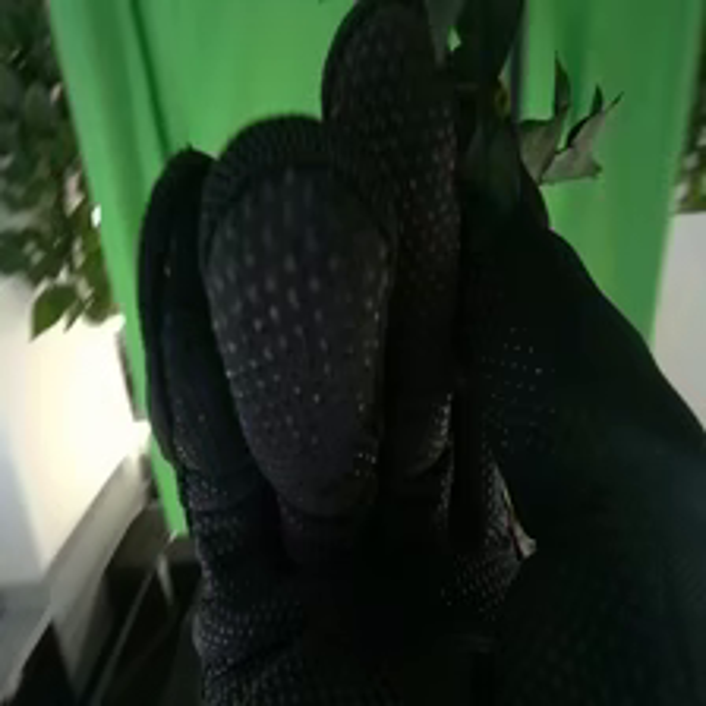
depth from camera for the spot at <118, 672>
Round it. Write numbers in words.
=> Two hundred forty-eight centimetres
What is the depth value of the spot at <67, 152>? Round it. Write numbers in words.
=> Two hundred thirty-four centimetres
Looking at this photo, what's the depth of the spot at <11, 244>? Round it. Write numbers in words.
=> Two hundred twenty-nine centimetres
